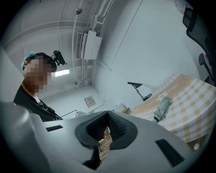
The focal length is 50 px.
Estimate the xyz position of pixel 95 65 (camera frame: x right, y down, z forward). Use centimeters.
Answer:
(-61.7, -95.9, 227.4)

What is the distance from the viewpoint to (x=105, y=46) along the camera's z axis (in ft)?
4.92

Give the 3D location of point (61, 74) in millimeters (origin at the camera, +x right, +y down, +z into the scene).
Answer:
(-1535, -373, 1335)

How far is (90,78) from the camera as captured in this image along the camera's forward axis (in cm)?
283.3

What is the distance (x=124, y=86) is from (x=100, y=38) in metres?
1.69

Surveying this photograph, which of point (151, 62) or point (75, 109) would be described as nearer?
point (151, 62)

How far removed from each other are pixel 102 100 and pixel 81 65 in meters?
2.05

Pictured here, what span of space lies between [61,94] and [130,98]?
10.384ft

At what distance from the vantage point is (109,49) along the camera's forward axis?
1452 millimetres

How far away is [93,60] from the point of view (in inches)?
83.95

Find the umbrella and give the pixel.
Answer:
(162, 109)

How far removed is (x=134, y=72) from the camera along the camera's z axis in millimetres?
1134

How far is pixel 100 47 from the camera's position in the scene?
66.99 inches

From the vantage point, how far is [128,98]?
4.877 feet

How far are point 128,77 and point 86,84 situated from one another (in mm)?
2479

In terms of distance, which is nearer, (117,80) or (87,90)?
(117,80)

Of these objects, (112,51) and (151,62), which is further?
(112,51)

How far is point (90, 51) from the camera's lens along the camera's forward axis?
1.43 metres
